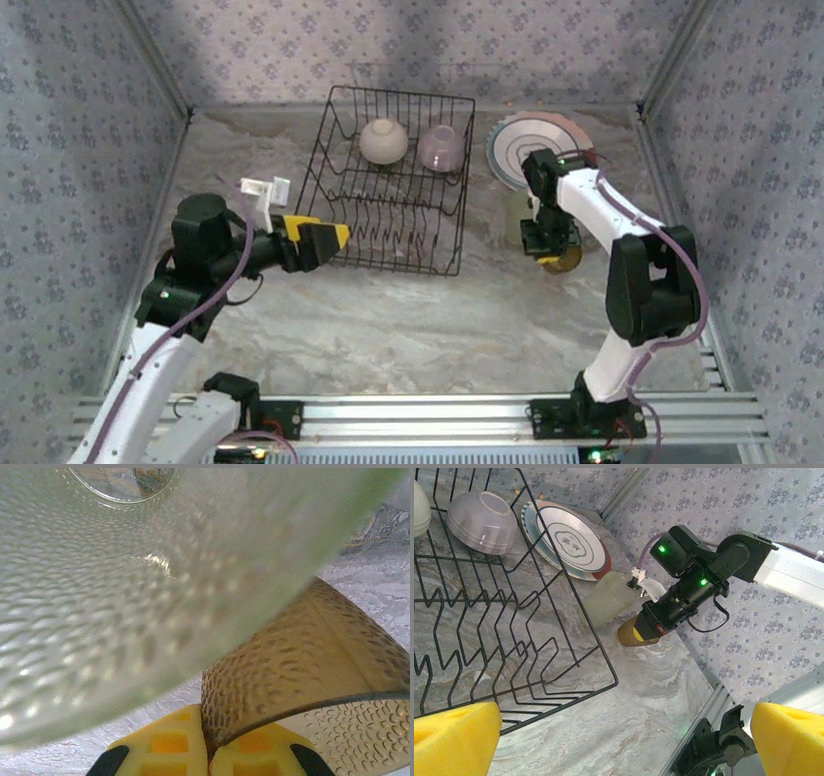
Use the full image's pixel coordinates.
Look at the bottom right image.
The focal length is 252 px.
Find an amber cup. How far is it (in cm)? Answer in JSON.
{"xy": [627, 633], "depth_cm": 55.5}
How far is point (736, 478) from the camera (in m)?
0.696
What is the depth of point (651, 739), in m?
0.496
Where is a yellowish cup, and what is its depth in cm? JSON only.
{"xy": [609, 596], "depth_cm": 47.7}
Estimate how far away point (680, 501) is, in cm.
79.4
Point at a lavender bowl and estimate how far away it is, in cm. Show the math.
Pixel: (481, 522)
Endpoints: (469, 547), (497, 495)
Size in the image = sqrt((497 - 469)^2 + (547 - 495)^2) = 59 px
Physical size: about 10.1 cm
Depth = focal length * physical size / size in the image = 252 * 10.1 / 59 = 43.1 cm
